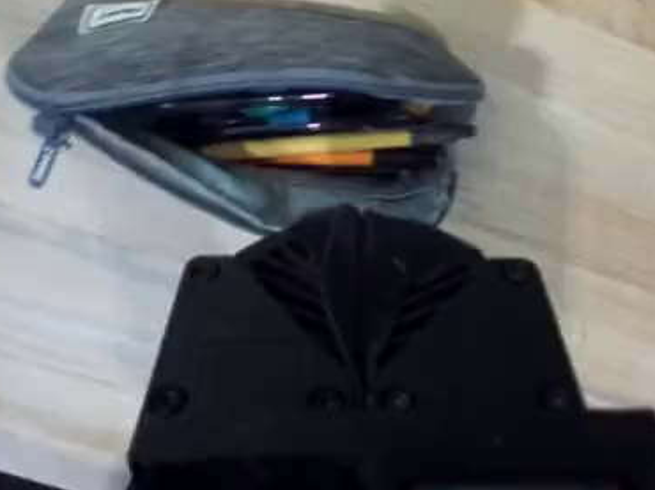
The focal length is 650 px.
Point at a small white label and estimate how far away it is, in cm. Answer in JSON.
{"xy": [107, 15], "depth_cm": 31.7}
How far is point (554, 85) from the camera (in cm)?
37.0
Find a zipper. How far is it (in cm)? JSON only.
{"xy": [55, 142], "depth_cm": 31.3}
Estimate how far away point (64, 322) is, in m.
0.436
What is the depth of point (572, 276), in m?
0.415
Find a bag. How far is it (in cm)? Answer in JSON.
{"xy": [138, 46], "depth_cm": 29.0}
